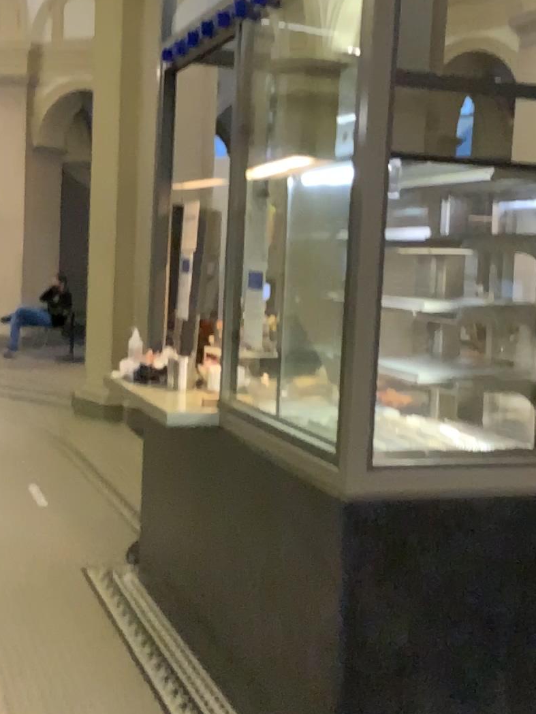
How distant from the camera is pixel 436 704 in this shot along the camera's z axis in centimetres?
311

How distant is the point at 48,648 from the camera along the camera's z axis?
13.7 feet

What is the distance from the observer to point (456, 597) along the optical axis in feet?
10.1

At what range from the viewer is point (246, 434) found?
3.55 m

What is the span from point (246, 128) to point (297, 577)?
167cm

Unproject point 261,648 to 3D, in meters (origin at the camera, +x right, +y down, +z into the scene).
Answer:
(-0.02, 0.94, 3.52)

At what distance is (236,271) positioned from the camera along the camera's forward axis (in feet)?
13.0

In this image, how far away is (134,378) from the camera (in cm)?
429

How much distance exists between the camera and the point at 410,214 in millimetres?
3856

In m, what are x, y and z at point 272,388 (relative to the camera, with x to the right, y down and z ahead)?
(0.02, 0.11, 3.95)

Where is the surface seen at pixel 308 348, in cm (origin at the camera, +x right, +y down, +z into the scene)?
(16, -4, 435)

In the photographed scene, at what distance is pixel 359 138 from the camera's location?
2879mm

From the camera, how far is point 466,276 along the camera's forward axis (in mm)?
3817
